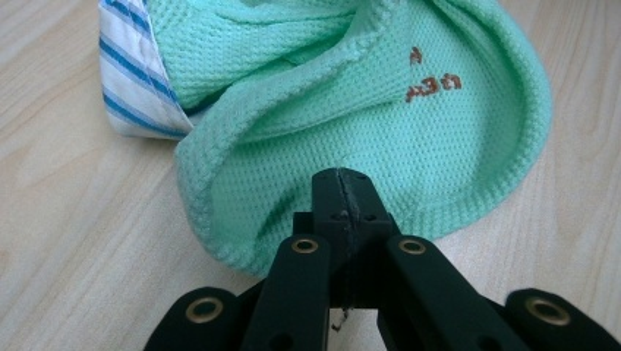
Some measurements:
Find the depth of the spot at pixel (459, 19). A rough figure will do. about 139 millimeters
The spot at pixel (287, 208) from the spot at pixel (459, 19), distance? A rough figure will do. about 114 millimeters
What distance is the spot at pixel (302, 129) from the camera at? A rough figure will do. about 99 millimeters
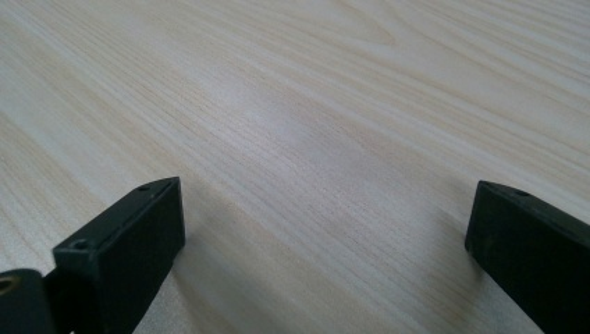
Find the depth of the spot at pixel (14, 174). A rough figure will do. about 110 millimeters
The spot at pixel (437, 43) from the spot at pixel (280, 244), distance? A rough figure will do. about 117 millimeters
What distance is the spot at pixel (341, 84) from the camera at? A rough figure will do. about 129 millimeters
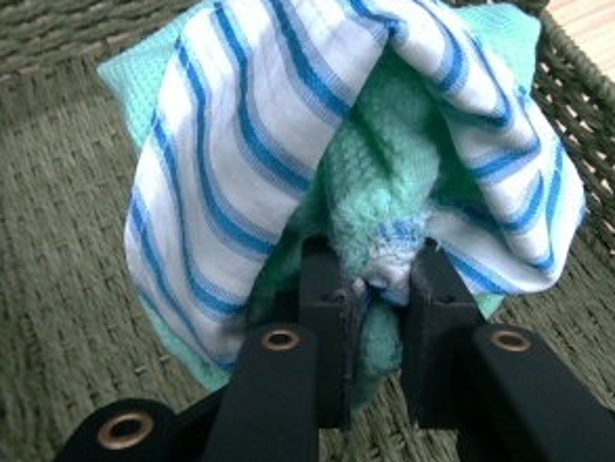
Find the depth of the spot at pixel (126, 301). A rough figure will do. about 215 millimeters
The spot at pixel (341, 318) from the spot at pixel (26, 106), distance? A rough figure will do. about 264 millimeters
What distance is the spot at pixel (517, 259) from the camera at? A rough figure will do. about 97 millimeters
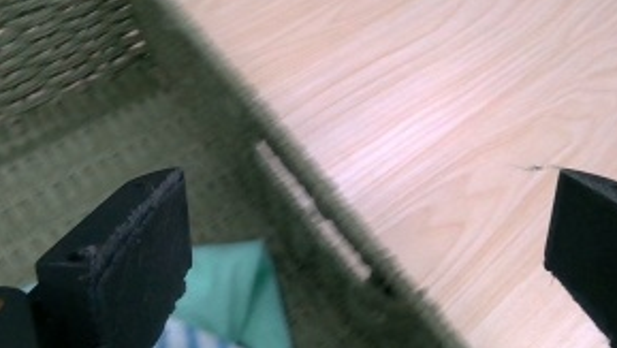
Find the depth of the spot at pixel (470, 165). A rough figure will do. about 311 millimeters
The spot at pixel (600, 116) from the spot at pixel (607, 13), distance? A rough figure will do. about 118 millimeters
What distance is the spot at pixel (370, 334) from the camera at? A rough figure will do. about 233 millimeters
